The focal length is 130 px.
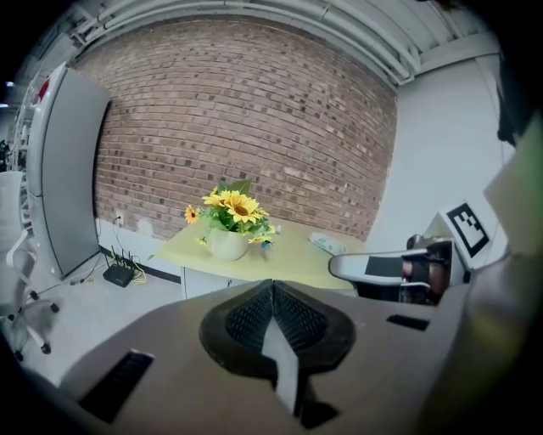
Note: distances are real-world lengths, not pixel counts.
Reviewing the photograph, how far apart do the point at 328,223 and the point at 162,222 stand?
4.328 ft

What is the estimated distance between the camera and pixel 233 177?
2.658 ft

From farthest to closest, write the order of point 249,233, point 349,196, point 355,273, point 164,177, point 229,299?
point 349,196
point 164,177
point 249,233
point 355,273
point 229,299

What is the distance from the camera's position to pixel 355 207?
1.028 m

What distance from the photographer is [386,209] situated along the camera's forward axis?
3.320 feet

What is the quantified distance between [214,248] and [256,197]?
607mm

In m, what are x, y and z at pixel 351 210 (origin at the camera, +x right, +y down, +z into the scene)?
(0.720, -0.061, 1.030)

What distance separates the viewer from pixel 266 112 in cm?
72.1

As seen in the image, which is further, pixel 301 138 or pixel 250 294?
pixel 301 138

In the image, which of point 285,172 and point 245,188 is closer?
point 245,188

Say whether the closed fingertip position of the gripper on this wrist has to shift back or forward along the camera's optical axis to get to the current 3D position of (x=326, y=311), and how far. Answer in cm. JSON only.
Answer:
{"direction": "back", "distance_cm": 5.2}

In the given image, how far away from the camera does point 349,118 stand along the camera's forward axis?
0.804 m

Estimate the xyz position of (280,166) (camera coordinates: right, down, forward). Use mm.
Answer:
(67, -347, 837)

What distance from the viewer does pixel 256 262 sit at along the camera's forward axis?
13.72 inches

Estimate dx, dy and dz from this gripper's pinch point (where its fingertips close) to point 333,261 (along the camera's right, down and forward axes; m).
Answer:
(0.067, -0.001, 0.029)

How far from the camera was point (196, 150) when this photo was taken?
719mm

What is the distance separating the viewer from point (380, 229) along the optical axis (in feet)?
3.414

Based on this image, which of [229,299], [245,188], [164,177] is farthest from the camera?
[164,177]

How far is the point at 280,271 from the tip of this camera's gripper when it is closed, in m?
0.250

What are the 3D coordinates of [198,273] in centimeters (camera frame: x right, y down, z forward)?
(-23.4, 18.4, 36.4)

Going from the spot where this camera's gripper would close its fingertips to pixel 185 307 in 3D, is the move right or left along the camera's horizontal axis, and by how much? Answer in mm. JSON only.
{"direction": "left", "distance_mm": 57}

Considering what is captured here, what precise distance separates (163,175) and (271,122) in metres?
0.827

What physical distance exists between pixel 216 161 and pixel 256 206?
64.7 centimetres

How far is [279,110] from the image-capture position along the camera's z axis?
72.9 centimetres

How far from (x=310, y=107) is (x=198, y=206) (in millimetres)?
1072

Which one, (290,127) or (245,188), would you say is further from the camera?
(290,127)

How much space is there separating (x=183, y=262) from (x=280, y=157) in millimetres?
803
